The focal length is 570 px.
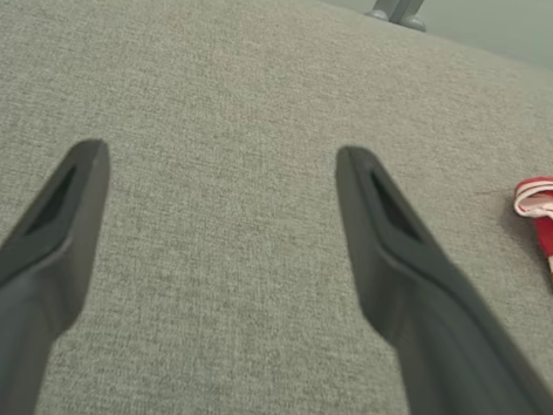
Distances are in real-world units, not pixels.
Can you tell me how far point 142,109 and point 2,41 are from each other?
0.077 metres

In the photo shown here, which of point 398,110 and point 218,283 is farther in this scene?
point 398,110

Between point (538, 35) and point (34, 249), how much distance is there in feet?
2.793

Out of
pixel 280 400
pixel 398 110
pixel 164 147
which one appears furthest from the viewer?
pixel 398 110

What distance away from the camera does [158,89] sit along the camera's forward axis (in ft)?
0.885

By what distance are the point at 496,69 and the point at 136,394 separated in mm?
365

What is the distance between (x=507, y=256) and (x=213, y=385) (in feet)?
0.530

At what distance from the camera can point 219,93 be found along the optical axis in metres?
0.285

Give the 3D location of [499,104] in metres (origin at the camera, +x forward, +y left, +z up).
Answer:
(0.385, -0.144, 0.068)

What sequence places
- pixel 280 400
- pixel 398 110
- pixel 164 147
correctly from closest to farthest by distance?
pixel 280 400 < pixel 164 147 < pixel 398 110

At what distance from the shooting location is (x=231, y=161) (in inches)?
9.97

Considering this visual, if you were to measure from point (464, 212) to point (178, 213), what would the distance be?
0.145 metres

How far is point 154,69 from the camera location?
27.9cm

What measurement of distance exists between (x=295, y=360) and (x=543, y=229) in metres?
0.155

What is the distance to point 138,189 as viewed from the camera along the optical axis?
22.3 centimetres

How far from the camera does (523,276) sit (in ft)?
0.893

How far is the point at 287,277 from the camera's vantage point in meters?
0.222

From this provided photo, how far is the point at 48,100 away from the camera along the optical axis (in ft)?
0.779

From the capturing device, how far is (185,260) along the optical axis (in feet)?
0.684

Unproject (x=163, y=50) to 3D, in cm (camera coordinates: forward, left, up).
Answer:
(29.5, 6.0, 8.4)

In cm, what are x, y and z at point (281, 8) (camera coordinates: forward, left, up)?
(38.2, -0.4, 13.6)
